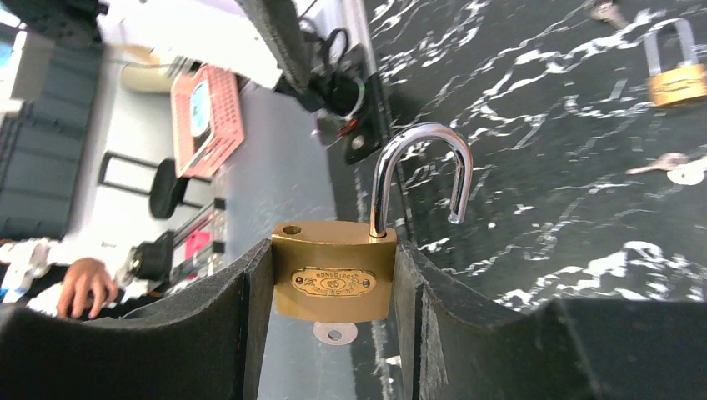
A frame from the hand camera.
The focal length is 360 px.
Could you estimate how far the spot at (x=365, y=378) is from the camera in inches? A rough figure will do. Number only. 18
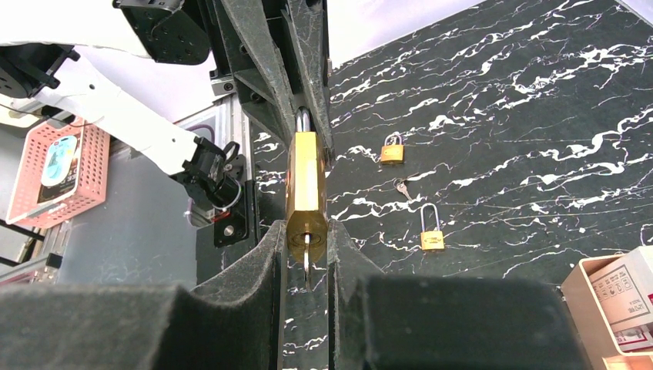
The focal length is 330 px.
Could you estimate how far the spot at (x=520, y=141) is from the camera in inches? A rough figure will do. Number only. 20
